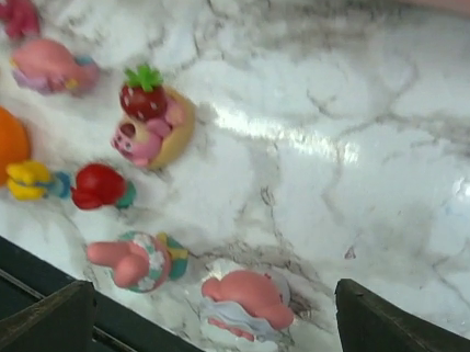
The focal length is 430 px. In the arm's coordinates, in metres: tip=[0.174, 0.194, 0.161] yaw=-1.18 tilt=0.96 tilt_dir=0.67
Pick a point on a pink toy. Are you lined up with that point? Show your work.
Pink toy: at (245, 303)
Spot straight below the gripper: (306, 269)
Offset right in the picture ≈ -0.023 m
Offset up in the picture ≈ -0.016 m
Picture right, in the arm's axes = (cos(yaw), sin(yaw)) = (cos(-1.18), sin(-1.18)) = (0.381, -0.925)
Picture up, in the arm's axes = (-sin(yaw), cos(yaw)) = (0.925, 0.381)
Move = offset right × picture right + offset up × picture up = -0.023 × (0.381, -0.925) + (-0.016) × (0.925, 0.381) = (-0.024, 0.015) m
New position = tip + move = (0.174, 0.194) + (-0.024, 0.015) = (0.150, 0.209) m
Distance to move = √((-0.024)² + 0.015²) = 0.028 m
Lined up (within 0.02 m)? 0.028 ≥ 0.02, so no
